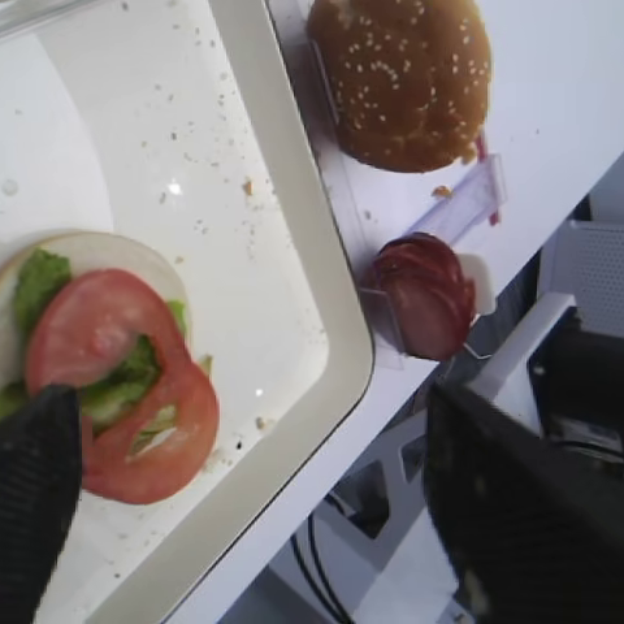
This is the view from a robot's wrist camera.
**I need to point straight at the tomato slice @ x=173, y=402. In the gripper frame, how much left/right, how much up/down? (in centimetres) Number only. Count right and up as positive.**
(-2.9, -6.0)

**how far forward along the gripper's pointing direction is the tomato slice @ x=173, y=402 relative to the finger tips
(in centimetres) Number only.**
10.5

